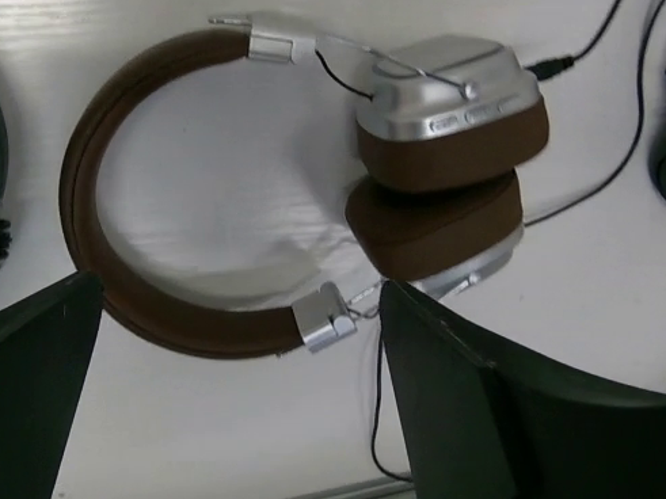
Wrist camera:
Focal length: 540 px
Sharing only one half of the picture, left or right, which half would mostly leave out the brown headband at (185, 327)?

right

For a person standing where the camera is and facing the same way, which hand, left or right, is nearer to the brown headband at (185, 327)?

left

